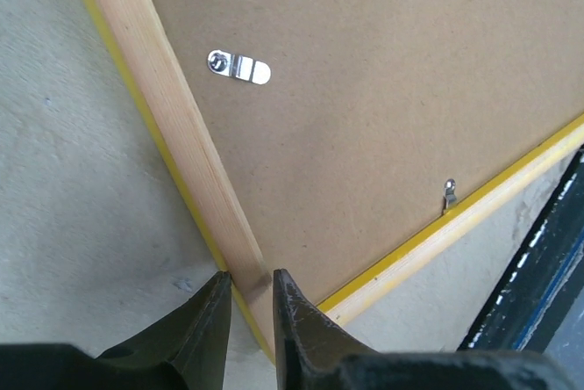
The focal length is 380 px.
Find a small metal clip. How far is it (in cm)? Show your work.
Position in the image: (230, 65)
Edge pixels: (208, 59), (270, 75)
Apparent size = √((270 - 208)² + (75 - 59)²) = 64 px
True size ≈ 2.4 cm
Distance from the camera = focal length · true size / apparent size = 380 · 2.4 / 64 = 14.2 cm
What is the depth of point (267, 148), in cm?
15.3
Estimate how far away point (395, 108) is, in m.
0.174
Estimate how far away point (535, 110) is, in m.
0.225
